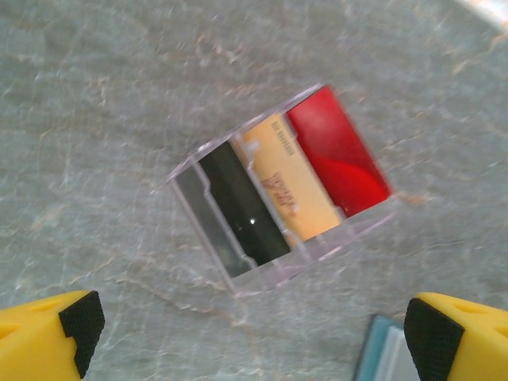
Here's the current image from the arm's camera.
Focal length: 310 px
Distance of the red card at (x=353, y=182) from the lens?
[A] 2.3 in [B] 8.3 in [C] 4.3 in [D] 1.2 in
[B]
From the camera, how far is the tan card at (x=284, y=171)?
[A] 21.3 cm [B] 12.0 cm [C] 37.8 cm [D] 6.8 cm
[A]
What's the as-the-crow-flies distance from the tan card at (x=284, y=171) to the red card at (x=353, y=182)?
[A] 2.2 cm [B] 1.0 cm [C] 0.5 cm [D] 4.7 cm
[D]
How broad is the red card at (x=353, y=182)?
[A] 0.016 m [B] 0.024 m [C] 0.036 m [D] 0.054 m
[C]
